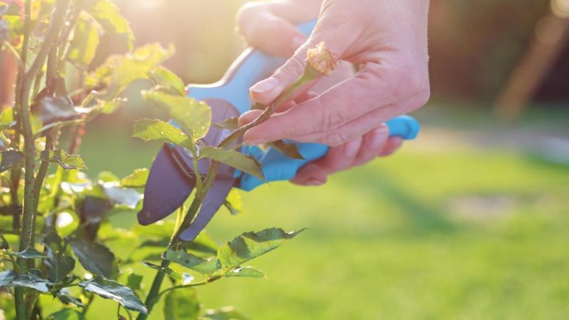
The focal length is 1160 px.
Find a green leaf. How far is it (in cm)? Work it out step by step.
Pixel: (252, 246)
Opposite edges: (219, 257), (303, 230)
Size in the image = sqrt((303 - 219)**2 + (257 - 230)**2) = 88 px
Real size ~ 4.9 cm
Distance = focal length * real size / size in the image = 1160 * 4.9 / 88 = 64.6 cm
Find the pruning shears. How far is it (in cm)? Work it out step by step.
Pixel: (227, 106)
Opposite edges: (137, 215), (405, 115)
Size in the image = sqrt((405 - 137)**2 + (215 - 115)**2) = 286 px
Real size ~ 19.1 cm
Distance = focal length * real size / size in the image = 1160 * 19.1 / 286 = 77.5 cm
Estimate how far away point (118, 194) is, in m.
0.710
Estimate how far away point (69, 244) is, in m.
0.686
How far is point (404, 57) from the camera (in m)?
0.691
